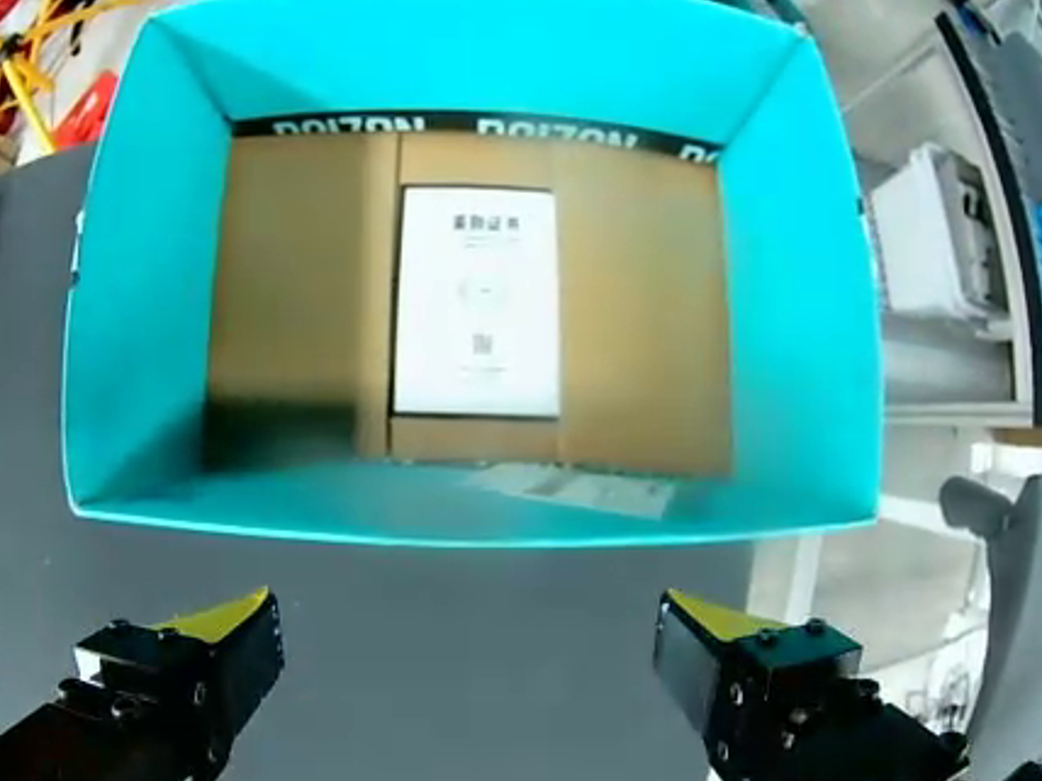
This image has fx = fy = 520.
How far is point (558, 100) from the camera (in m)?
0.296
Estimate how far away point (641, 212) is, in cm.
34.4
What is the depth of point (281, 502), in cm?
22.7
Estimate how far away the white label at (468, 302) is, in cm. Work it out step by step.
Real span: about 10.9 cm
Opposite edges: (398, 302), (556, 302)
Apparent span = 556 - 398 = 158 px
Depth = focal length * real span / apparent span = 520 * 10.9 / 158 = 35.9 cm
